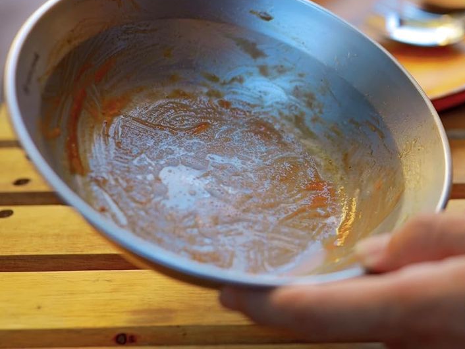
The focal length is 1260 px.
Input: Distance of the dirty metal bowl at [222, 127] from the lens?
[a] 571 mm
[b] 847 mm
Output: [a]
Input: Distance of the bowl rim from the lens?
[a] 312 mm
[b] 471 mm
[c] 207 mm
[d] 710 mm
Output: [b]
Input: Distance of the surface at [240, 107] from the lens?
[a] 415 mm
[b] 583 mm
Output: [b]
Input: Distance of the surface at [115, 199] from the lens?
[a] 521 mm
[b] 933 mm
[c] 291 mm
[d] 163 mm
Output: [a]
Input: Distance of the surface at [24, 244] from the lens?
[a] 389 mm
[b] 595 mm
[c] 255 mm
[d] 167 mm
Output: [b]
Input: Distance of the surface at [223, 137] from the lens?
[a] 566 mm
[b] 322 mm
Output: [a]
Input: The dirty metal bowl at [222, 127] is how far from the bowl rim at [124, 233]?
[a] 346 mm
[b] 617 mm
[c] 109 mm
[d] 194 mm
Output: [c]
